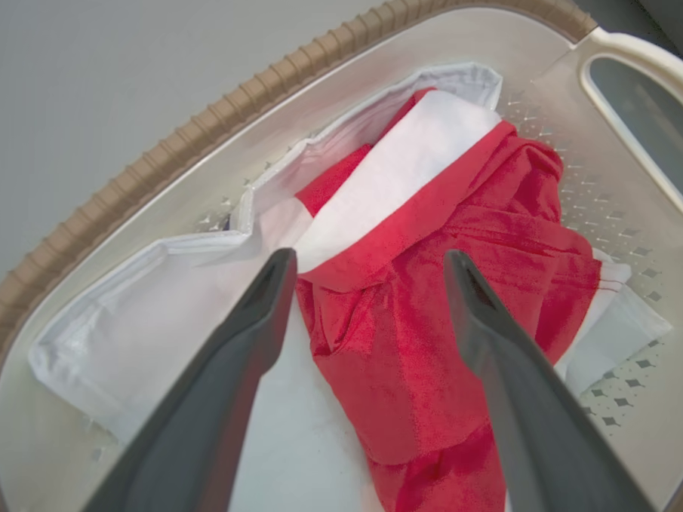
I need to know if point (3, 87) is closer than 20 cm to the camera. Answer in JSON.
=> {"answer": false}
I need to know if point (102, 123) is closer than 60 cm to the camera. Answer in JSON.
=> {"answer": true}
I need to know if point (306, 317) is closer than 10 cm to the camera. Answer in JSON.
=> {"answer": false}
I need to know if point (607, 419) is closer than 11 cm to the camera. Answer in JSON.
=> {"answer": false}
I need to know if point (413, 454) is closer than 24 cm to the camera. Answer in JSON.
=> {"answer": true}
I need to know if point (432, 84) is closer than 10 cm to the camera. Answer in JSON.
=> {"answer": false}
